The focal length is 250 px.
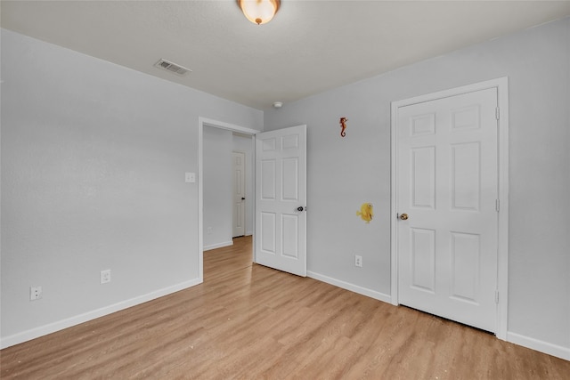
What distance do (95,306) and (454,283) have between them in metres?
3.26

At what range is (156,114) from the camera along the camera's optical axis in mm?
2732

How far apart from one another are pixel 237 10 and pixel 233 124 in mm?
1878

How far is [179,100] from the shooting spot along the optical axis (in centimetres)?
291

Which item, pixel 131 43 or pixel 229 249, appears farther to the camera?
pixel 229 249

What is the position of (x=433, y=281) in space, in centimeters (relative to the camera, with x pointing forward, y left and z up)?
(233, -138, -85)

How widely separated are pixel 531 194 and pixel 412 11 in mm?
1601

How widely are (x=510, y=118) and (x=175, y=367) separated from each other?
3082mm

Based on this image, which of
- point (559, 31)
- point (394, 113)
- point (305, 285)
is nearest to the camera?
point (559, 31)

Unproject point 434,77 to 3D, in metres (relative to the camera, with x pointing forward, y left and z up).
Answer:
(2.33, -1.39, 1.04)

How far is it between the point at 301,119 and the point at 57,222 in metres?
2.80

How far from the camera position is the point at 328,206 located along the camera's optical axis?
10.3 feet

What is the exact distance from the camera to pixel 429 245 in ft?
7.72

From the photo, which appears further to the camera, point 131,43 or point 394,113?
point 394,113

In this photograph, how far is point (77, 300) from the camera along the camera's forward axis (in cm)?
221

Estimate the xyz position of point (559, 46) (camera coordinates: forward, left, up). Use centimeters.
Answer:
(178, -196, 102)

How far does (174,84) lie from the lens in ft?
9.42

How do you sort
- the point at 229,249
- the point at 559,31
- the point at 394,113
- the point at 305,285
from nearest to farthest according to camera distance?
the point at 559,31
the point at 394,113
the point at 305,285
the point at 229,249

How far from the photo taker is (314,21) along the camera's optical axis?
1794 mm

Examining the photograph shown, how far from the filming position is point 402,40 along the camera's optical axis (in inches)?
79.9

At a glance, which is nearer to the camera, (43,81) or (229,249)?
(43,81)

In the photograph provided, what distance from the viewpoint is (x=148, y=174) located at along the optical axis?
105 inches

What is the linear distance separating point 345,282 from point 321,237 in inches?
23.6
